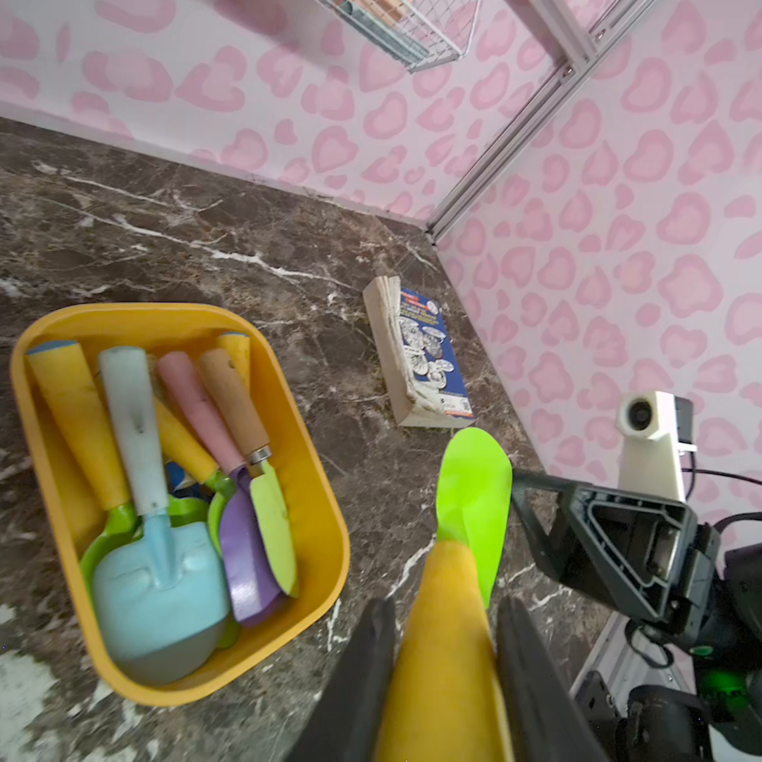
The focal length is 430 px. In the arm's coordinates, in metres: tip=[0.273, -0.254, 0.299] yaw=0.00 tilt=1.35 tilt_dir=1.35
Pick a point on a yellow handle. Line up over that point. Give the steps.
Yellow handle: pixel (444, 710)
Where the gripper would land: (91, 753)
Gap right in the image ≈ -0.019 m (measured in the arm's xy plane; from this camera angle, the point appears right of the landing spot)
Gap up in the image ≈ -0.020 m (measured in the arm's xy plane; from this camera angle, the point appears above the landing spot)
Image right, in the arm's axes = (cos(yaw), sin(yaw)) = (cos(0.00), sin(0.00)) = (1.000, 0.000)
Image up, in the arm's axes = (-sin(yaw), cos(yaw)) = (0.000, 1.000)
Move = gap right × image right + gap up × image up = -0.019 × (1.000, 0.000) + (-0.020) × (0.000, 1.000) = (-0.019, -0.020) m
New position = tip + move = (0.273, -0.254) + (-0.019, -0.020) = (0.254, -0.274) m
Distance to move = √((-0.019)² + (-0.020)²) = 0.028 m
Lined up to begin with (within 0.02 m)? 0.028 ≥ 0.02, so no
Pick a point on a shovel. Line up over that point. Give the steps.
Shovel: pixel (254, 588)
Where the gripper would land: (91, 753)
Gap right in the image ≈ 0.045 m
Gap up in the image ≈ 0.084 m
Image right, in the arm's axes = (cos(yaw), sin(yaw)) = (cos(0.00), sin(0.00)) = (1.000, 0.000)
Image up, in the arm's axes = (-sin(yaw), cos(yaw)) = (0.000, 1.000)
Move = gap right × image right + gap up × image up = 0.045 × (1.000, 0.000) + 0.084 × (0.000, 1.000) = (0.045, 0.084) m
New position = tip + move = (0.273, -0.254) + (0.045, 0.084) = (0.318, -0.170) m
Distance to move = √(0.045² + 0.084²) = 0.095 m
Lined up to begin with (within 0.02 m)? 0.095 ≥ 0.02, so no
